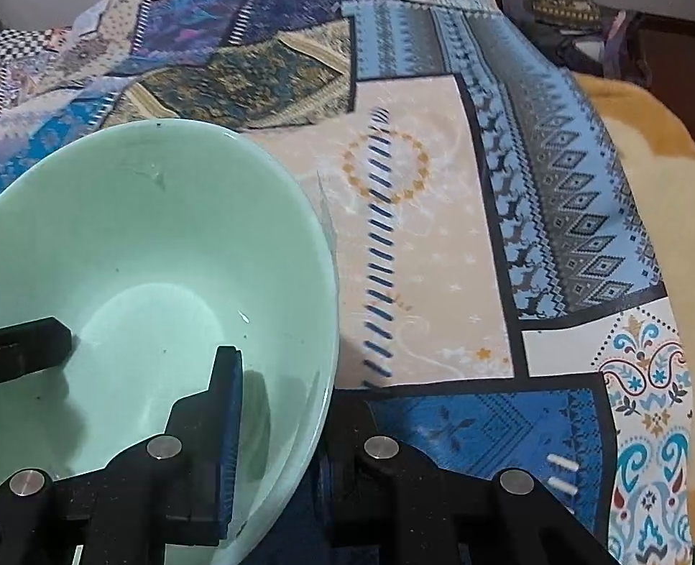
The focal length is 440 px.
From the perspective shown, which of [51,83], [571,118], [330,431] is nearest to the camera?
[330,431]

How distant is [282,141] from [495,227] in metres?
0.15

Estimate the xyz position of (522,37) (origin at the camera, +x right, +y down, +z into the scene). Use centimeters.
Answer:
(18.9, -23.9, 37.5)

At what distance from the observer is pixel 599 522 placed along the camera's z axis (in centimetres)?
14.4

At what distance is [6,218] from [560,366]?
0.785 feet

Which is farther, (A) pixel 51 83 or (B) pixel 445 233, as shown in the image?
(A) pixel 51 83

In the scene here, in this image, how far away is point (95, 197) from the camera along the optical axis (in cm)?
13.5

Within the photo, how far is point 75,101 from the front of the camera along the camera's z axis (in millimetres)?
400

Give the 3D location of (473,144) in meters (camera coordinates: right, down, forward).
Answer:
(0.082, -0.085, 0.266)

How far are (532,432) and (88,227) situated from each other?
0.20 m

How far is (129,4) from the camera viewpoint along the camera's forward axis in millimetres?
577

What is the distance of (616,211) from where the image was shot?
0.20 metres

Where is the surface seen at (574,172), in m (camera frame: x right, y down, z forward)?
(0.131, -0.058, 0.223)

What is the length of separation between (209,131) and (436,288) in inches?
5.77

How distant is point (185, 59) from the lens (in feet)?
1.40

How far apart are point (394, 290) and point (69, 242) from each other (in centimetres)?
15.5

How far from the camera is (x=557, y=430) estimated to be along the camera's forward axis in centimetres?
17.2

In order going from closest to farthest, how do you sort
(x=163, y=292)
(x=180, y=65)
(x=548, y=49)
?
(x=163, y=292) → (x=180, y=65) → (x=548, y=49)

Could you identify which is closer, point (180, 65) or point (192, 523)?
point (192, 523)

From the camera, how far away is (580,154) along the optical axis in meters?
0.22

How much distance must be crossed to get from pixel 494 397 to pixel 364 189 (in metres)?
0.14

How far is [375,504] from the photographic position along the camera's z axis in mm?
73

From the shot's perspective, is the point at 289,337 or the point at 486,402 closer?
the point at 289,337
